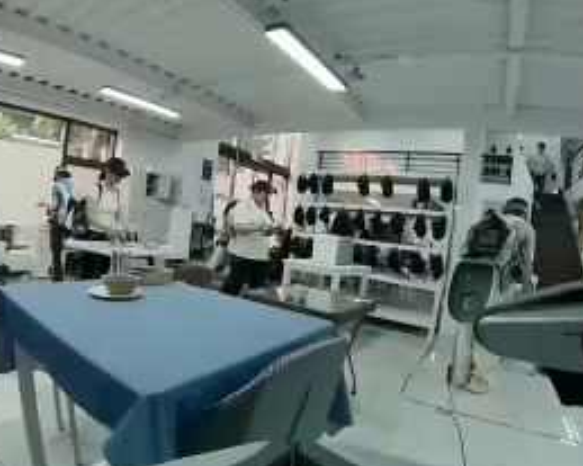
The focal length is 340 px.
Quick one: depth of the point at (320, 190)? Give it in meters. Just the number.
4.36
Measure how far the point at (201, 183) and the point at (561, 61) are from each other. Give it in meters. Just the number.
5.85
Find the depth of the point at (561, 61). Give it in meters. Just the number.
2.52
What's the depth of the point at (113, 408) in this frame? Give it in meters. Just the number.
0.43
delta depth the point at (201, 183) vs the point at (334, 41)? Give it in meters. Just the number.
3.46
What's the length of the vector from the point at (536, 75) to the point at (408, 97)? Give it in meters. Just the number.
1.56
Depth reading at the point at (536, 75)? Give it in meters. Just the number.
2.86
